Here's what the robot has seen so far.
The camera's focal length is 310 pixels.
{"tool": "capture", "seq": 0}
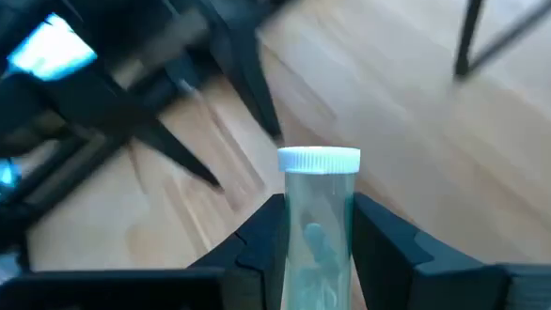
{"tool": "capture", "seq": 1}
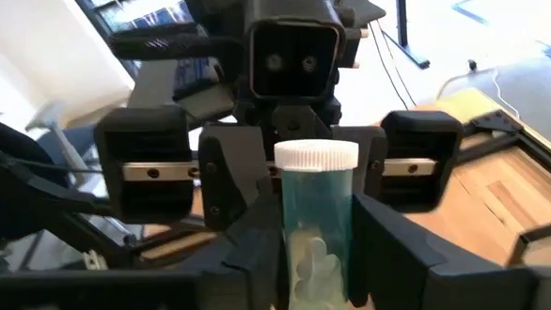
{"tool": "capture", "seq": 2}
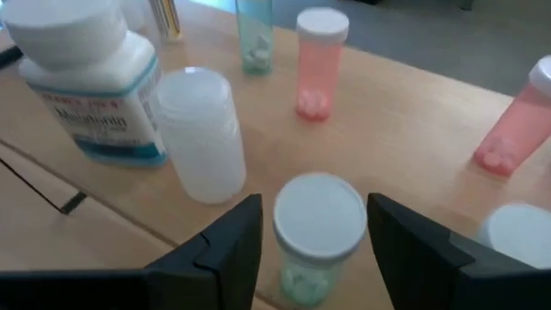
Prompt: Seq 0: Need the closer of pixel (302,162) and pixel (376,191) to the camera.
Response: pixel (302,162)

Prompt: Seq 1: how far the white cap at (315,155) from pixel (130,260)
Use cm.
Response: 57.3cm

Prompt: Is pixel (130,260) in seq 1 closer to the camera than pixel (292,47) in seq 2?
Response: no

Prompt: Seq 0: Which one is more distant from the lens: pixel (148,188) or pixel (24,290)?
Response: pixel (148,188)

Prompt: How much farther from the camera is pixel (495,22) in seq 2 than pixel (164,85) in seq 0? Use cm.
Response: 182.7cm

